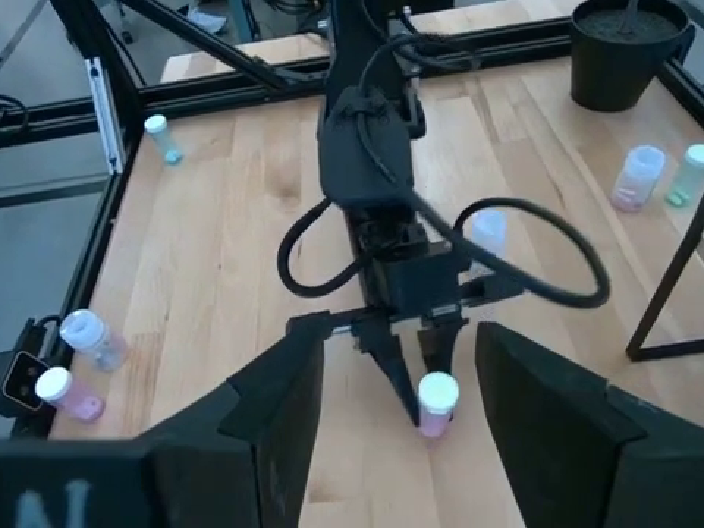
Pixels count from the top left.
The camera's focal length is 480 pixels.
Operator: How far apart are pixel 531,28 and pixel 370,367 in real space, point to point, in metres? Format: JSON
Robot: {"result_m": 0.573}
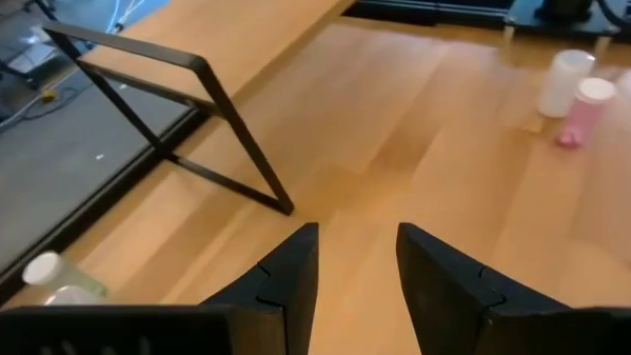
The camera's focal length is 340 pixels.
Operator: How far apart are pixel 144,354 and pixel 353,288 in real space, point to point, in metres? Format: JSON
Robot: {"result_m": 0.259}
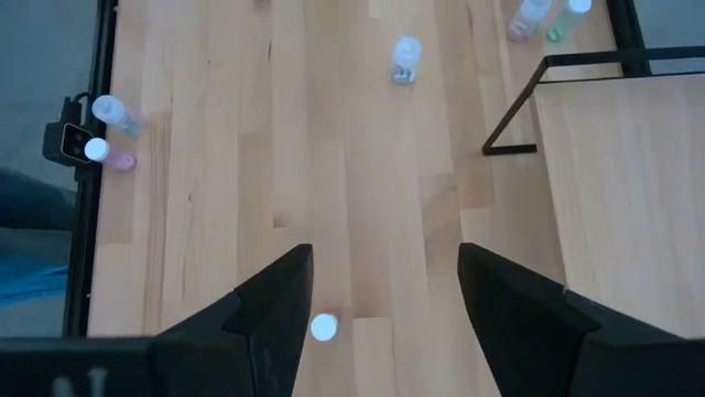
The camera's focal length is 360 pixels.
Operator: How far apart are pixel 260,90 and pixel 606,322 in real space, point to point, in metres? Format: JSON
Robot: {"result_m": 0.495}
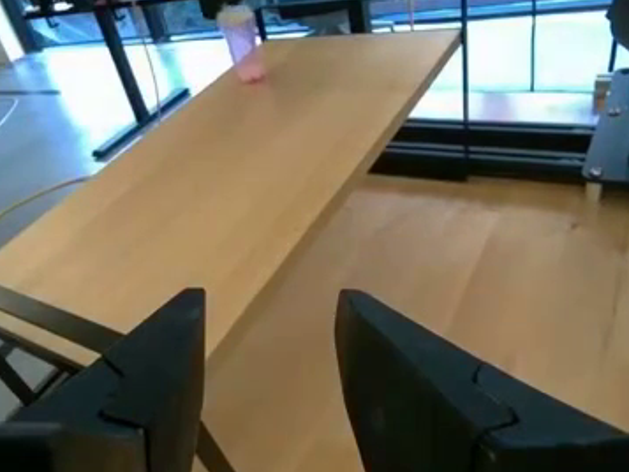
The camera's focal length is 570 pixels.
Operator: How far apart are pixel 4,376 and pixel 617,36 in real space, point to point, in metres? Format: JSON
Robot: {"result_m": 0.526}
